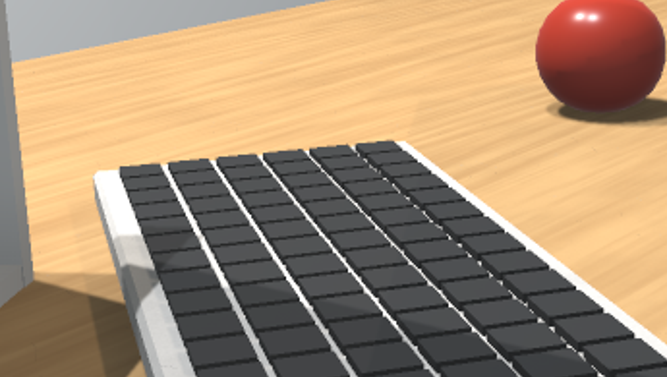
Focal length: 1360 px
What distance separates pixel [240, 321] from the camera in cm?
about 37.8 centimeters

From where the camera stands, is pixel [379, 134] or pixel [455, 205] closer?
pixel [455, 205]

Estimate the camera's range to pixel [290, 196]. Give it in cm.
about 49.7 centimeters

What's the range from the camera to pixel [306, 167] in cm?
about 52.3 centimeters

